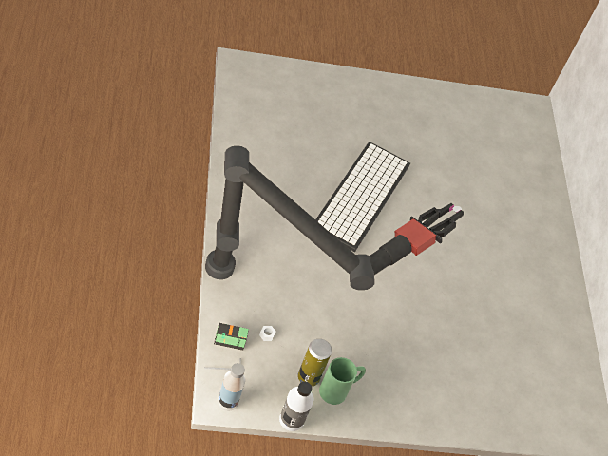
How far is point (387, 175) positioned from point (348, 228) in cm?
22.7

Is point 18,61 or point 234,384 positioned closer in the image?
point 234,384

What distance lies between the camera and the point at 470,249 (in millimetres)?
2917

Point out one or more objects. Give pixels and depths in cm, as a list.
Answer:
- bottle [232,388]: 240.9 cm

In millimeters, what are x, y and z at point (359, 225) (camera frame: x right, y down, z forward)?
(143, -6, 2867)

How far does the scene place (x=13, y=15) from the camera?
14.242ft

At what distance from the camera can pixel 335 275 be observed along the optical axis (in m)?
2.78

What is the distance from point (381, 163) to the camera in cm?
301.6

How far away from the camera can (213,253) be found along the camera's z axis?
269.9 cm

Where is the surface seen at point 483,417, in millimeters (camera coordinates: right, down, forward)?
(420, 445, 2615)

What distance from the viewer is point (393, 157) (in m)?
3.04

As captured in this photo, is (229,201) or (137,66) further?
(137,66)

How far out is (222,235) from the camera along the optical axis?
2.58 metres

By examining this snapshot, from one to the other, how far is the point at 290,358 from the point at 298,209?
0.40 meters

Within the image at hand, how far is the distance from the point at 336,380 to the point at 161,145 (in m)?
1.84

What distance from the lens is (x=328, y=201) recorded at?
289.8 cm

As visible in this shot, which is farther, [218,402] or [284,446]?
[284,446]

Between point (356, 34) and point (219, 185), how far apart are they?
1983 millimetres
